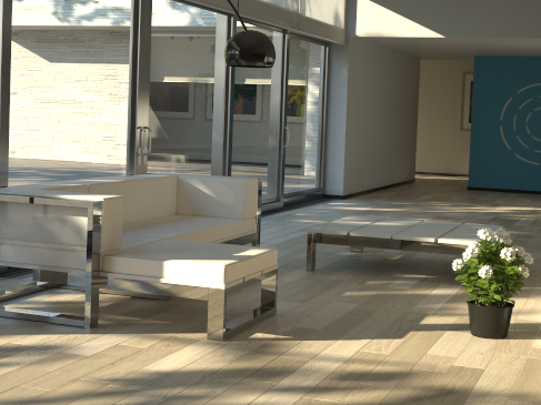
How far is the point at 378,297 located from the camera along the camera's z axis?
6.15 meters

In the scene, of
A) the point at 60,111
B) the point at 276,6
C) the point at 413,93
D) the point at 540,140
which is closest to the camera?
the point at 60,111

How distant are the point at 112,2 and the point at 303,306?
3.03 meters

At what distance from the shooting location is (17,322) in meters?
5.04

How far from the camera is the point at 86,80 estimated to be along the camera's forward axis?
7132mm

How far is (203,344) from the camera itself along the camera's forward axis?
4.73 meters

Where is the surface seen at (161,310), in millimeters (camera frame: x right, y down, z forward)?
(-607, 599, 5500)

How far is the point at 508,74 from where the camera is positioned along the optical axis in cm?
1584

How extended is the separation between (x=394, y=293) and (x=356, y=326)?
1107 millimetres

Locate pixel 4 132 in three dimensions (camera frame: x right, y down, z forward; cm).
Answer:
(-168, -44, 618)

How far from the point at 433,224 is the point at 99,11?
303 centimetres

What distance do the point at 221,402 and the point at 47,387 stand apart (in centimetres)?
70

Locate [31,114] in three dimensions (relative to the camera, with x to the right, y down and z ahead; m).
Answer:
(-1.59, -0.58, 6.51)

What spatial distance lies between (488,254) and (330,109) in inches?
330

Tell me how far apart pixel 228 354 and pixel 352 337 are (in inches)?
29.8

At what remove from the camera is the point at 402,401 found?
12.9 feet

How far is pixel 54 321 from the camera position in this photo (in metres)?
5.03

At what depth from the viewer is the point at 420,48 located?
48.7 ft

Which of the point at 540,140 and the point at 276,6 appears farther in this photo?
the point at 540,140

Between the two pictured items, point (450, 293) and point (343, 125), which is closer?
point (450, 293)

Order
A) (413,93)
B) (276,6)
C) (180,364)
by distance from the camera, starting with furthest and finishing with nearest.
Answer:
1. (413,93)
2. (276,6)
3. (180,364)

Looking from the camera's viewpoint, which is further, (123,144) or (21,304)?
(123,144)

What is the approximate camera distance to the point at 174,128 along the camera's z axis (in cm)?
859
